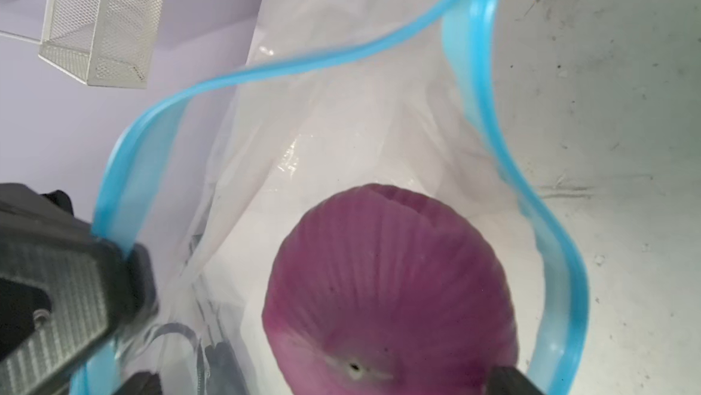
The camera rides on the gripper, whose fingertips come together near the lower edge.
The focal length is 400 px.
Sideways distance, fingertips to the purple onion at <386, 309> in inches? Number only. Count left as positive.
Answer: -0.7
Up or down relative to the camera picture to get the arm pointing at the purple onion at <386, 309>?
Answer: up
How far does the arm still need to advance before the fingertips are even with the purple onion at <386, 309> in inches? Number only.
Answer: 0.4
